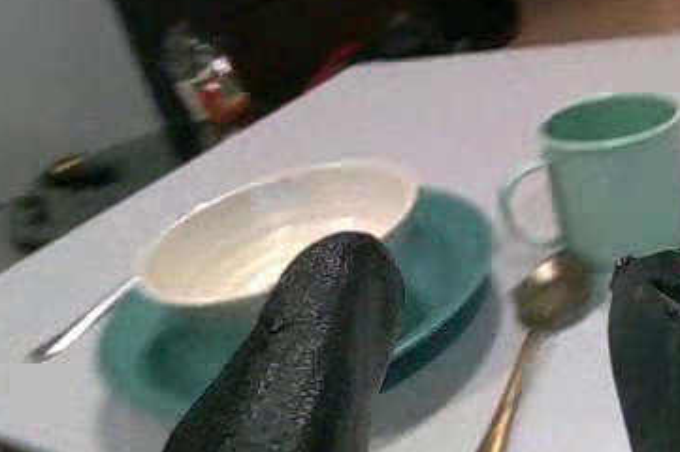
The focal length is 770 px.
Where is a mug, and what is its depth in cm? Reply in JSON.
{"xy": [613, 147], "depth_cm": 40.2}
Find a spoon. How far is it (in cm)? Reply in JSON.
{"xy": [554, 296], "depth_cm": 42.2}
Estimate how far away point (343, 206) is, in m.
0.47
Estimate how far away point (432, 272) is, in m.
0.45
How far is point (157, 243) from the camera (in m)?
0.45
